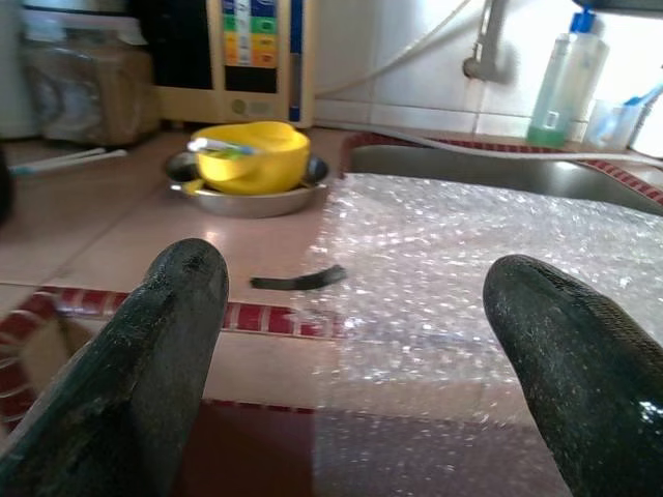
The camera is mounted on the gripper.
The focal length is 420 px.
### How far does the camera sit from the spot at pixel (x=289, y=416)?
About 0.290 metres.

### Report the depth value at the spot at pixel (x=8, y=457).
About 0.048 metres.

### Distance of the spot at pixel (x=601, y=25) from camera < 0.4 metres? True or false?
False.

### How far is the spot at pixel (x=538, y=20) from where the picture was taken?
About 0.661 metres.

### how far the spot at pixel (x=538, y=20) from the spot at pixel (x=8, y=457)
About 0.814 metres.

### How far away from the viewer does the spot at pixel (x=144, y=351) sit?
About 0.062 metres.

